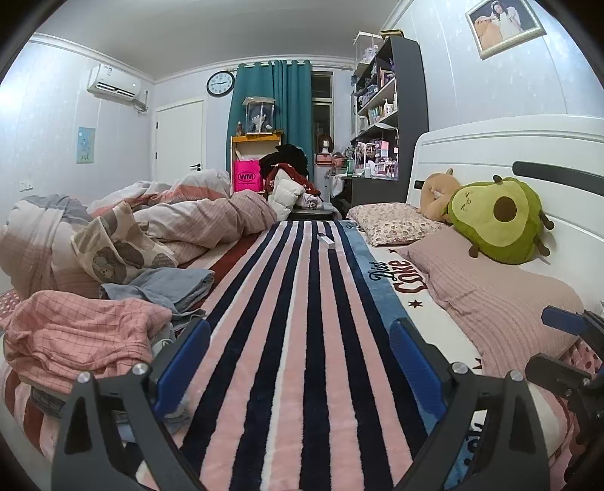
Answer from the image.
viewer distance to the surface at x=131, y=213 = 44.8 centimeters.
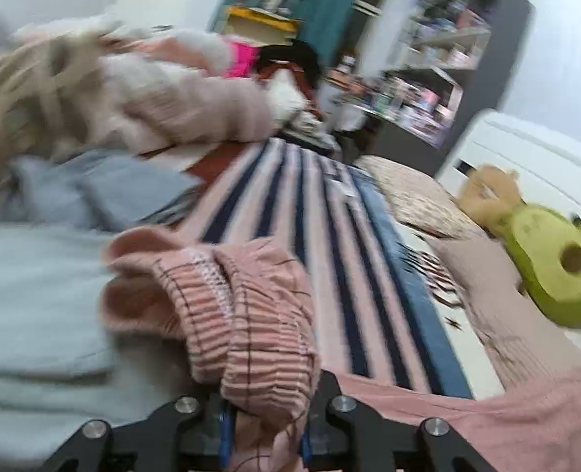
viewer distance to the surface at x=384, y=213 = 91.6 centimeters.
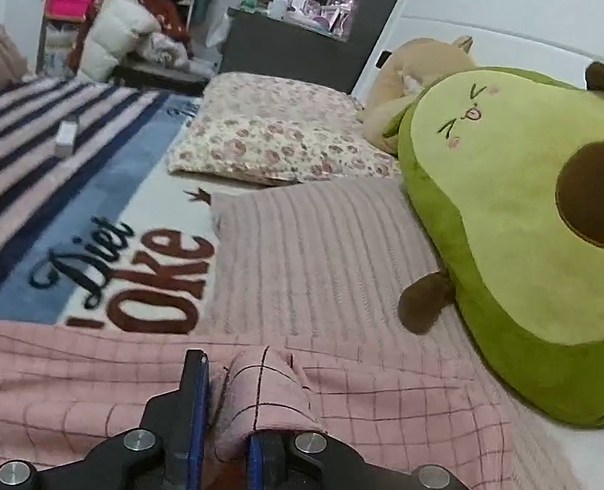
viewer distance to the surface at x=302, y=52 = 110.2 centimeters.
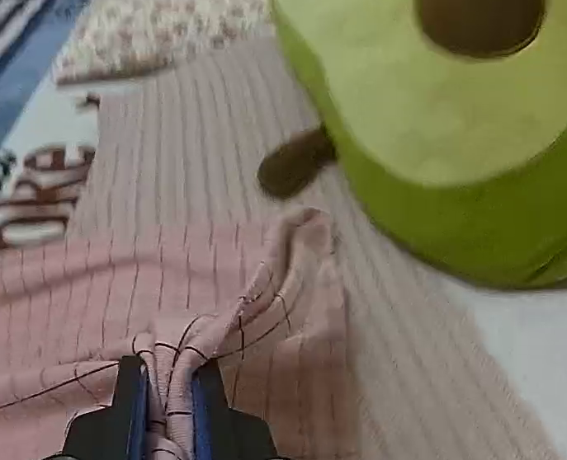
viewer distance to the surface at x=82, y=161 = 47.6 centimeters.
